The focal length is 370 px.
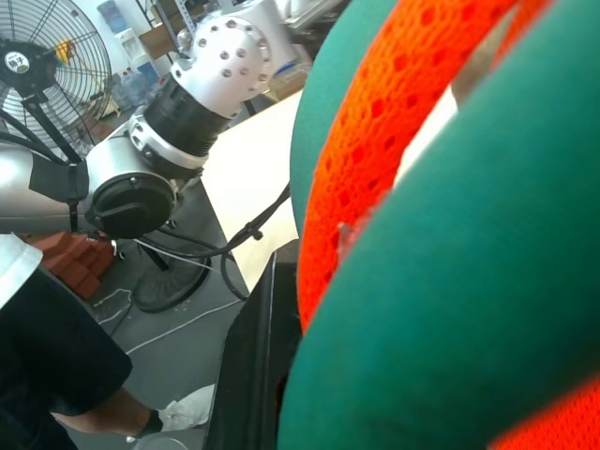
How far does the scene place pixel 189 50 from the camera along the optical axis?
25.6 centimetres

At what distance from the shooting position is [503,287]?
4.2 cm

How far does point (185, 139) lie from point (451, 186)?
10.08 inches

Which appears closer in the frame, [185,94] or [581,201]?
[581,201]

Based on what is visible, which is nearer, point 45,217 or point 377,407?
point 377,407

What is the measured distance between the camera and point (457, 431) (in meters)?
0.048

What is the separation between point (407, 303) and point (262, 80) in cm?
24.7

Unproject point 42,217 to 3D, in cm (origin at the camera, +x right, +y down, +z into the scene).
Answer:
(-18.7, -0.5, 27.2)

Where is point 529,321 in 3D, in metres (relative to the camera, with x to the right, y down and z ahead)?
(0.027, 0.011, 0.042)

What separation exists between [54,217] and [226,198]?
0.843 feet

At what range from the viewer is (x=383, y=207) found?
49 millimetres

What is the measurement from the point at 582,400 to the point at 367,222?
100 millimetres

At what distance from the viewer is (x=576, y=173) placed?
0.134 ft

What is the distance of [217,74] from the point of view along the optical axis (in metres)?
0.251

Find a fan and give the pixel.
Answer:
[38,66]

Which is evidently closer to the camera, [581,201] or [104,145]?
[581,201]

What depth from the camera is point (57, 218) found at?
276mm

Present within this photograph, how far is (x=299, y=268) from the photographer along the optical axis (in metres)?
0.063
